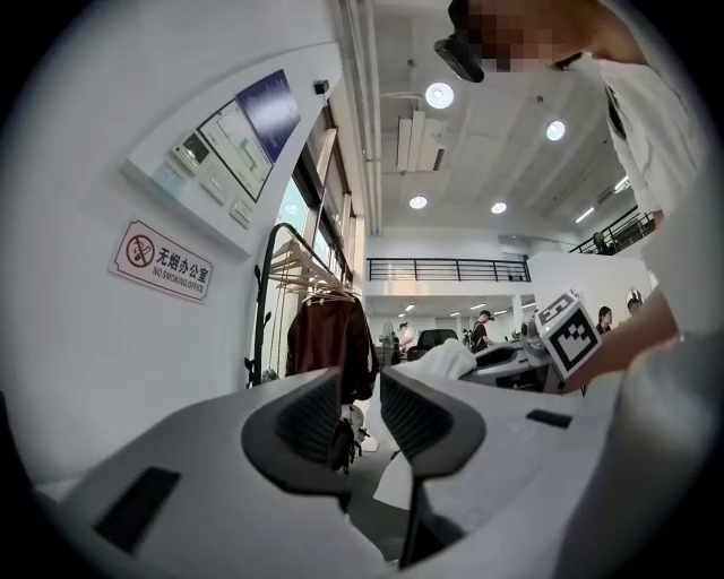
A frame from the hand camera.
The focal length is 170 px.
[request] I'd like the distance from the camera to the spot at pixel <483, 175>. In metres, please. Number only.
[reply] 3.80
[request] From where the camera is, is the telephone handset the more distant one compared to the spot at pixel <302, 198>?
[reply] telephone handset not found
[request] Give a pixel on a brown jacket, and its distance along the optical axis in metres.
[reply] <327, 335>, 1.11 m
